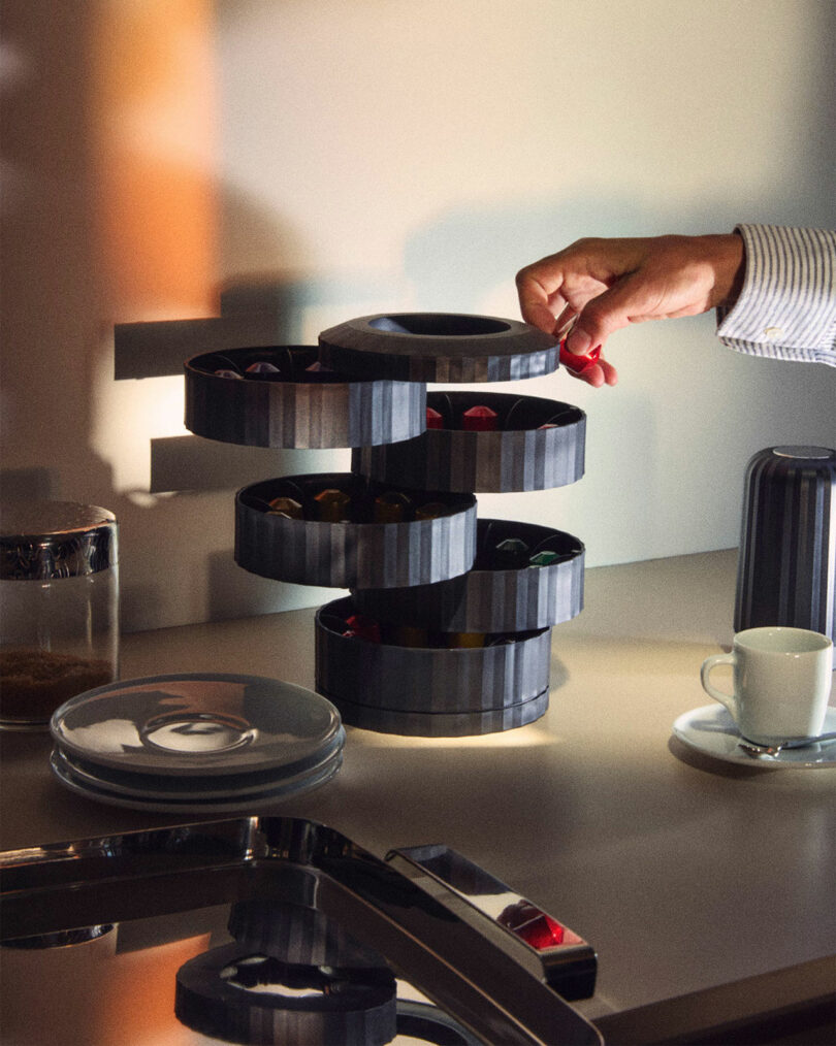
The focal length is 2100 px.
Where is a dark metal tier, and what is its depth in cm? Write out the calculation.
Position in the image: (439, 349)
Edge pixels: (319, 345), (557, 351)
Apparent span = sqrt((557 - 319)^2 + (351 - 345)^2) = 238 px
Real span ≈ 14.4 cm
Depth = focal length * real span / apparent span = 2100 * 14.4 / 238 = 127.1 cm
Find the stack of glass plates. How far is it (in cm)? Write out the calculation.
Position in the image: (196, 743)
Edge pixels: (56, 745), (345, 739)
Apparent span = sqrt((345 - 56)^2 + (745 - 739)^2) = 289 px
Real span ≈ 16.8 cm
Depth = focal length * real span / apparent span = 2100 * 16.8 / 289 = 122.1 cm
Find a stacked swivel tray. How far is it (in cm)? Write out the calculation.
Position in the image: (408, 511)
Edge pixels: (332, 328), (496, 730)
Apparent span = sqrt((496 - 332)^2 + (730 - 328)^2) = 434 px
Real span ≈ 27.2 cm
Depth = focal length * real span / apparent span = 2100 * 27.2 / 434 = 131.6 cm
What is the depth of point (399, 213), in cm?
153.6
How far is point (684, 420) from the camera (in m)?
1.73
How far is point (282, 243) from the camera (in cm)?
149.2
